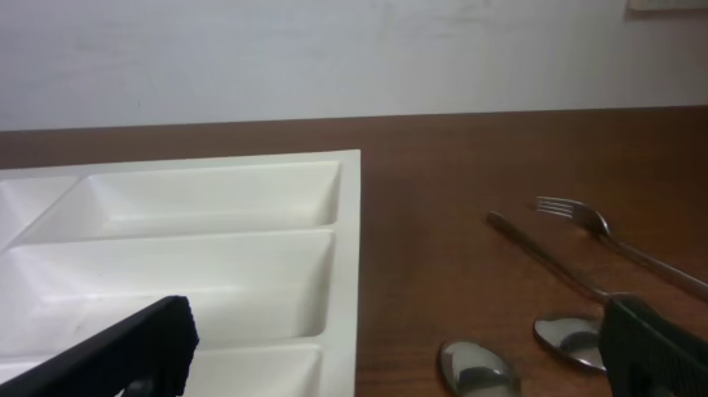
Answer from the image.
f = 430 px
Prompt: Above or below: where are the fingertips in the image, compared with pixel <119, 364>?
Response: Above.

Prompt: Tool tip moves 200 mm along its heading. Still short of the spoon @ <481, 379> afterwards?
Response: No.

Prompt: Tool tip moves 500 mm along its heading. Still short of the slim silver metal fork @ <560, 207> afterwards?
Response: No.

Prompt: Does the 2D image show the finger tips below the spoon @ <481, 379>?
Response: No.

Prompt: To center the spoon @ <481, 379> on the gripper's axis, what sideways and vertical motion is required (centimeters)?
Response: Right by 5.5 cm, down by 16.1 cm.

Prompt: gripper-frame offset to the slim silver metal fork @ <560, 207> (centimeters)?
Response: Right by 16.2 cm, down by 14.0 cm, forward by 28.7 cm.

